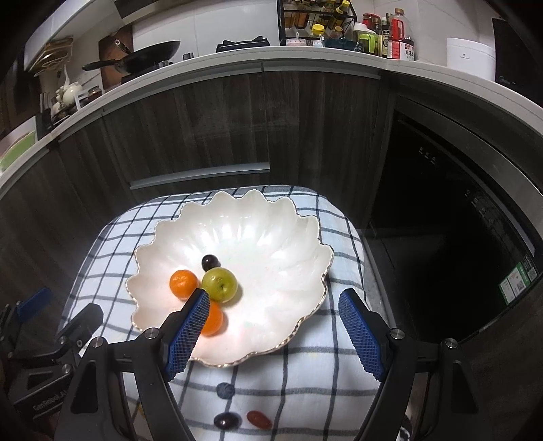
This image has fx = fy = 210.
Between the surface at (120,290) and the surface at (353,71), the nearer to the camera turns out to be the surface at (120,290).
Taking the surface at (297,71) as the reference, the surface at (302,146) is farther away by 0.177 m.
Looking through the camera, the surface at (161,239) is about 0.314 m away.
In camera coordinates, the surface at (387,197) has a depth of 0.646 m.
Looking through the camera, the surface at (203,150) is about 0.634 m away.
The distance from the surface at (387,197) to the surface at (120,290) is 0.795 m.
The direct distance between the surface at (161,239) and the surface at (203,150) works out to 0.432 m.
